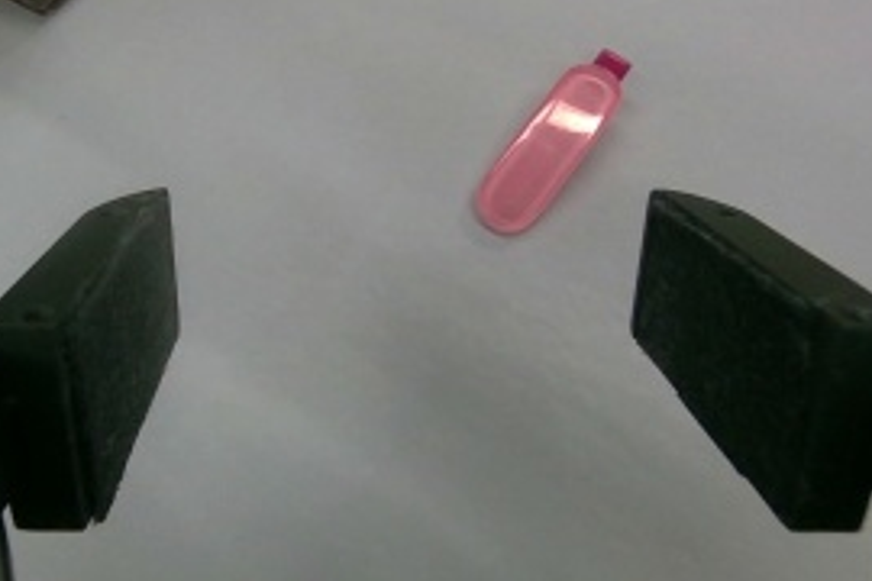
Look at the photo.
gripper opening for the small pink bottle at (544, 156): 1.4 centimeters
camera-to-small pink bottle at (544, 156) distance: 16.3 centimeters
